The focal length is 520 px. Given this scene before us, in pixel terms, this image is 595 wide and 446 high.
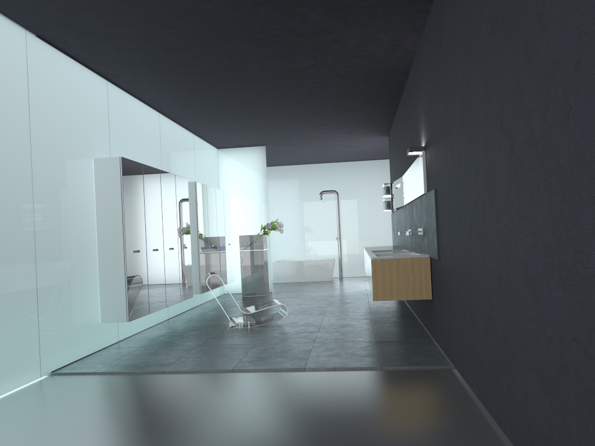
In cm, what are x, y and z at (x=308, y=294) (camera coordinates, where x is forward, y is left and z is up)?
(1233, -26, -145)

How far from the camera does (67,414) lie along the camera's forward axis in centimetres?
435

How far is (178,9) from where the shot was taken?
5293 mm

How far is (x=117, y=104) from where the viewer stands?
7.74 meters

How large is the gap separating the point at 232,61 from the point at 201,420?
4759mm

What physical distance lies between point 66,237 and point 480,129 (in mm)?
4864

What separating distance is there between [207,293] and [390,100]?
5915mm

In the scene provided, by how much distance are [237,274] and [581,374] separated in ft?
37.6

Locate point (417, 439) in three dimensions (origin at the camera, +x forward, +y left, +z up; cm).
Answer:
(348, -81, -139)

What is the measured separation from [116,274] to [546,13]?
596cm

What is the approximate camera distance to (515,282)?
3.05m

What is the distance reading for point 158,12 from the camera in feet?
17.6

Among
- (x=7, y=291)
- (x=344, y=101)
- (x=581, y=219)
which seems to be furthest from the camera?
(x=344, y=101)

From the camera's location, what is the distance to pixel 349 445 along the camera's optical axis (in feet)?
11.3

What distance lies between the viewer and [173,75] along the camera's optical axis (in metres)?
7.40

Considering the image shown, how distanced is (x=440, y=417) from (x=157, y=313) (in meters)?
6.10

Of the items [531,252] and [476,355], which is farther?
[476,355]

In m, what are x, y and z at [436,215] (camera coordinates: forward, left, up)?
(5.82, -1.57, 0.22)

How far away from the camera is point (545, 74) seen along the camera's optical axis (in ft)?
7.99

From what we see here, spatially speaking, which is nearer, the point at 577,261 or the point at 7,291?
the point at 577,261

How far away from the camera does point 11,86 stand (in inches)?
210

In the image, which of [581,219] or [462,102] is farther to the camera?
[462,102]

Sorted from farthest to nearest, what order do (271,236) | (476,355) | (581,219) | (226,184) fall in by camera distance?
(271,236), (226,184), (476,355), (581,219)
